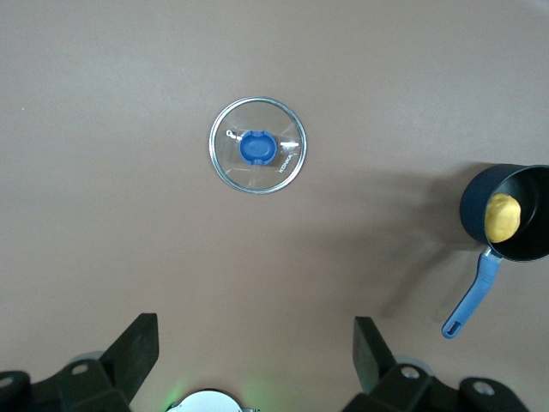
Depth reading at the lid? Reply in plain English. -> Its depth is about 0.548 m.
